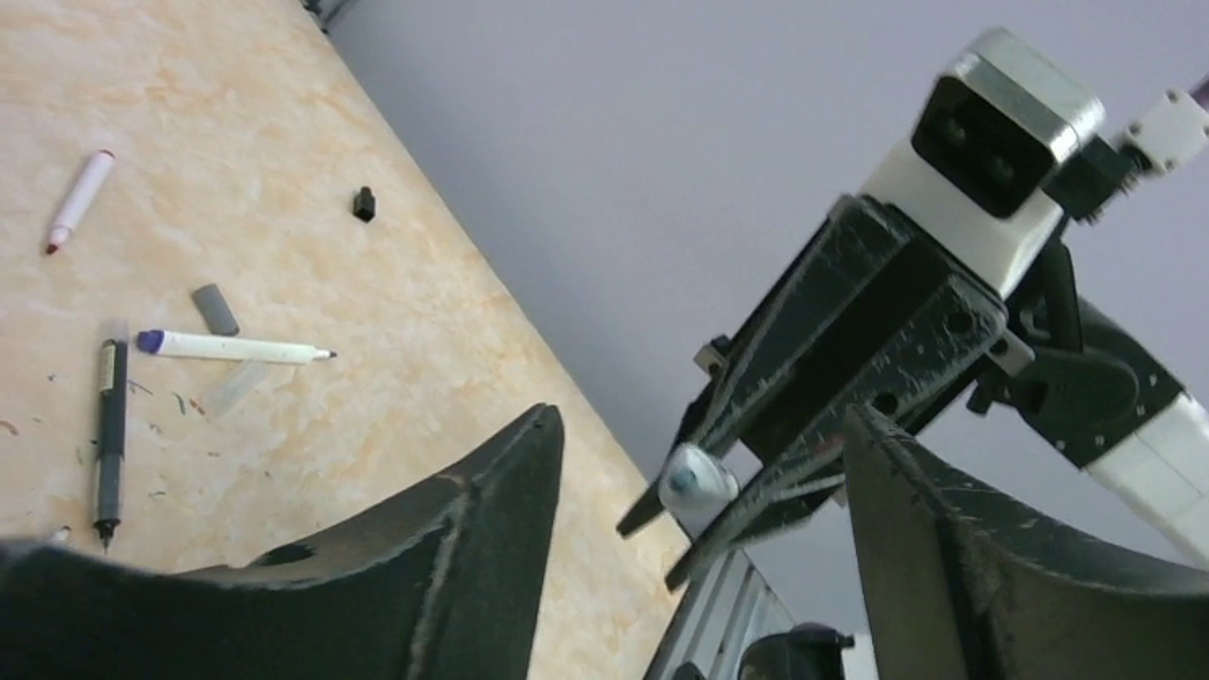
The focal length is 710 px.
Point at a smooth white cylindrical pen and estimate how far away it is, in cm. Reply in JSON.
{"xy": [170, 344], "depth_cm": 35.9}
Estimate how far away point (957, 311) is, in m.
0.206
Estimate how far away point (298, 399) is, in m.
0.416
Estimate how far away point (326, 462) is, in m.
0.405
